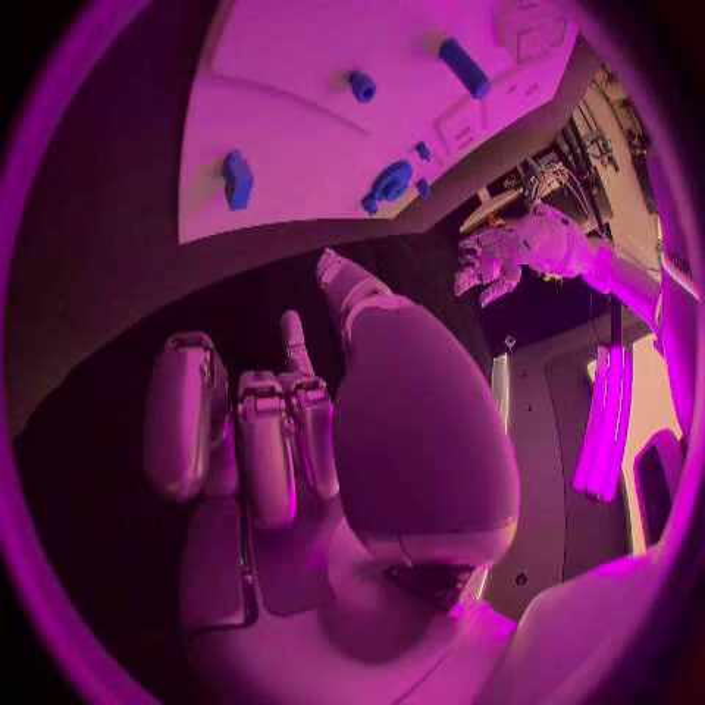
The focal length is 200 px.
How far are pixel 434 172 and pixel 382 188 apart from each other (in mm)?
130

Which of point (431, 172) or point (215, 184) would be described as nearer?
point (215, 184)

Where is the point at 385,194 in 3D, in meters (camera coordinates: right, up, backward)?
(0.052, 0.171, -0.233)

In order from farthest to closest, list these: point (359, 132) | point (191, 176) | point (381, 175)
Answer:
1. point (381, 175)
2. point (359, 132)
3. point (191, 176)

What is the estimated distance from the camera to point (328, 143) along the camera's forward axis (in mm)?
128

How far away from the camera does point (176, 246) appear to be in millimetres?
120

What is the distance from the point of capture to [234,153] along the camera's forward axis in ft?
0.292

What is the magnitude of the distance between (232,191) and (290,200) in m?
0.090

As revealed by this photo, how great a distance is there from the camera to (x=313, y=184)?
6.60 inches

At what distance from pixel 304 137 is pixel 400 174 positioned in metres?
0.148

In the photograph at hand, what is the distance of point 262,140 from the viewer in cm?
9.5

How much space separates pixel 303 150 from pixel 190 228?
0.333 ft

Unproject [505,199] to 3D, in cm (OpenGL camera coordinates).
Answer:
(117.2, 90.5, -100.1)

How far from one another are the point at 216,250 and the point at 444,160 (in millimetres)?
344

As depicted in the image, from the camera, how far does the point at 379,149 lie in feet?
0.541

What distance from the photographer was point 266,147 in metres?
0.102

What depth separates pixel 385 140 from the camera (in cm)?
15.4

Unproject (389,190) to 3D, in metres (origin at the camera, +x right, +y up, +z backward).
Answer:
(0.057, 0.171, -0.224)

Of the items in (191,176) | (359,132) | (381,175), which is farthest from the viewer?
(381,175)

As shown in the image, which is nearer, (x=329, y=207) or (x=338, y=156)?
(x=338, y=156)

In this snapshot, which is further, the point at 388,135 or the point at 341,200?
the point at 341,200

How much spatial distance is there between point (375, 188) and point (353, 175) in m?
0.053

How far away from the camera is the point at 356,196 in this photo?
0.233 metres
